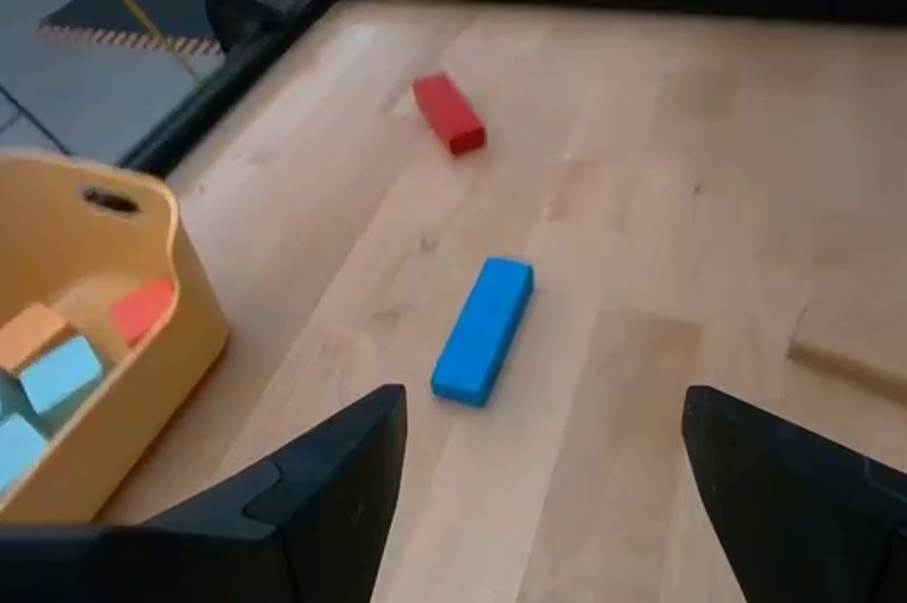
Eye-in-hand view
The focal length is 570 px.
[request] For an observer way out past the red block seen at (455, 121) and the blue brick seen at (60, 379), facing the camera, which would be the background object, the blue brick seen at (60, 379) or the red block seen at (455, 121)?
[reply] The blue brick
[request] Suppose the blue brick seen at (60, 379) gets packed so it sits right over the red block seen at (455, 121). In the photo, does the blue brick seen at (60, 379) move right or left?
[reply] Right
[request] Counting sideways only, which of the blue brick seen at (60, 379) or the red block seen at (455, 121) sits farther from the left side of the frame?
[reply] The red block
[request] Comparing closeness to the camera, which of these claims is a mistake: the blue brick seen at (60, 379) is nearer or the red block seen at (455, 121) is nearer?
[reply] The red block is nearer
